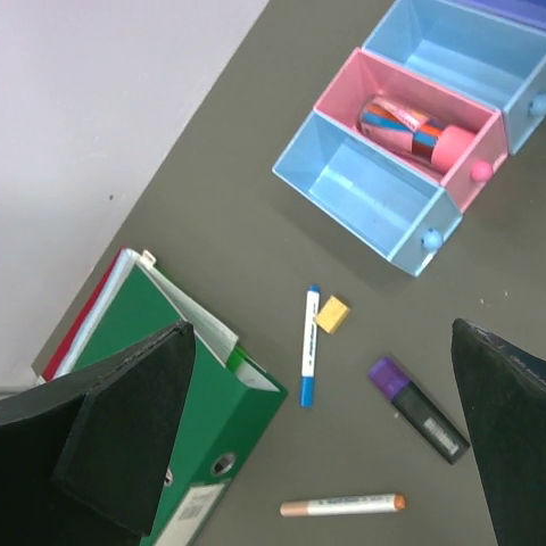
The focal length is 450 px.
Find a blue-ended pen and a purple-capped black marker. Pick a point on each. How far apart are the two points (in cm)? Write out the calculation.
Blue-ended pen: pixel (309, 345), depth ~ 45.5 cm
Purple-capped black marker: pixel (423, 407), depth ~ 38.6 cm
Offset across the image ~ 10.9 cm
Depth offset = 45.5 - 38.6 = 6.9 cm
Distance = sqrt(offset across the image**2 + depth offset**2) = sqrt(10.9**2 + 6.9**2) = 12.9 cm
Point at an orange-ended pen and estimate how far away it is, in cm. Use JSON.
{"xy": [342, 503], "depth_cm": 40.3}
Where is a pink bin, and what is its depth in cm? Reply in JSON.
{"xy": [482, 134], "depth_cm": 35.5}
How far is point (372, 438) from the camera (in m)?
0.41
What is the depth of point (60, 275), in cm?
62.9
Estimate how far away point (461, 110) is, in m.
0.39
